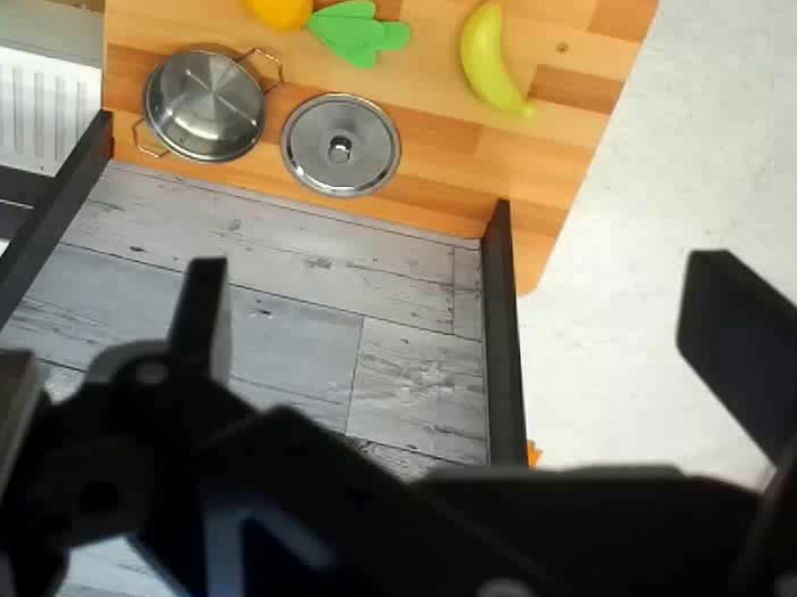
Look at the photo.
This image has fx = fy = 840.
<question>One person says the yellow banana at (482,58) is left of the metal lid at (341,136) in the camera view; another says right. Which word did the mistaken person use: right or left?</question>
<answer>left</answer>
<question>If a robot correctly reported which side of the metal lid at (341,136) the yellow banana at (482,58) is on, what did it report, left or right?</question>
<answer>right</answer>
